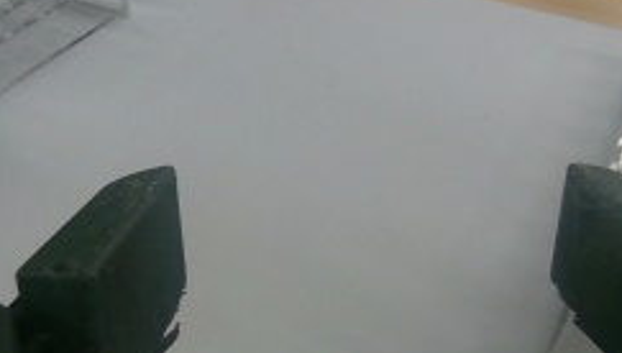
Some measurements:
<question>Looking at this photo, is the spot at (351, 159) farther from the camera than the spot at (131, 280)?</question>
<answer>Yes</answer>
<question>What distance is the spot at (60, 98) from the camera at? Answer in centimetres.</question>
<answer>Depth: 31.9 centimetres.</answer>
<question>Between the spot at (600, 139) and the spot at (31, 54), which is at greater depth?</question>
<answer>That would be the spot at (31, 54).</answer>
